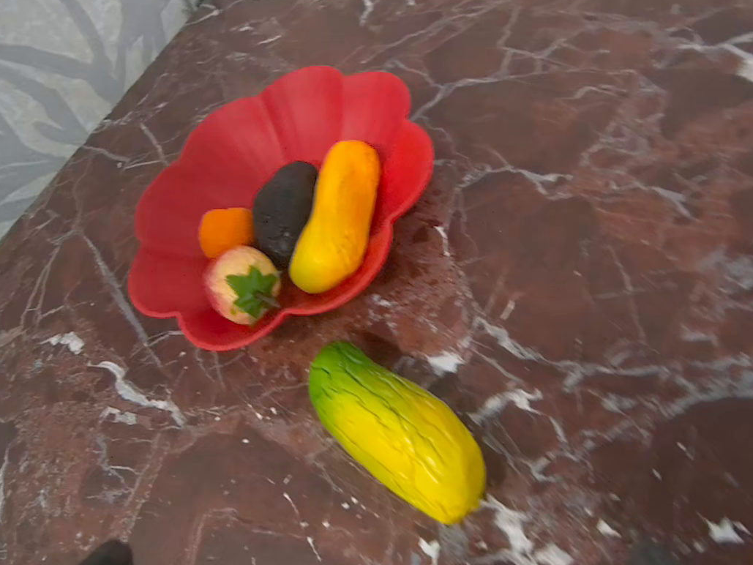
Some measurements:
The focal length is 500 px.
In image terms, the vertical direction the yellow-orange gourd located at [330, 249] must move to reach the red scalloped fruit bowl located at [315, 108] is up.
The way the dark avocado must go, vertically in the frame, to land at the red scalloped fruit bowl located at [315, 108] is up.
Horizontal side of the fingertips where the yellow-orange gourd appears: left
